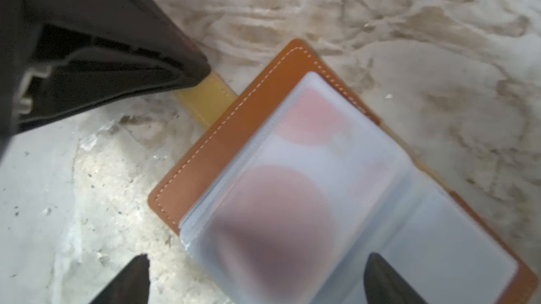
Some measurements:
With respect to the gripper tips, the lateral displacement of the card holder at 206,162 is 0.9 inches left.
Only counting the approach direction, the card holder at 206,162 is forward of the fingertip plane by 1.8 inches.
